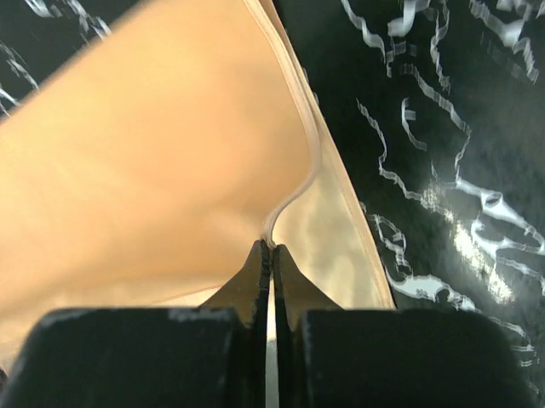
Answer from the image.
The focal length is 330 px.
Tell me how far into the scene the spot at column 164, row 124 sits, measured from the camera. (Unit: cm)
The spot at column 164, row 124 sits about 23.2 cm away.
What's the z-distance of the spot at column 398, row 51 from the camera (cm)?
The spot at column 398, row 51 sits about 17.6 cm away.
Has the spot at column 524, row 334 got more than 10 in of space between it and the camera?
No
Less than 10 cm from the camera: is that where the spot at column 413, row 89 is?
No
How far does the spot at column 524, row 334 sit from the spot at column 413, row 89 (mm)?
Best guess: 153 mm.
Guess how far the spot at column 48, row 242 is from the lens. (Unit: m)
It's about 0.298 m away.
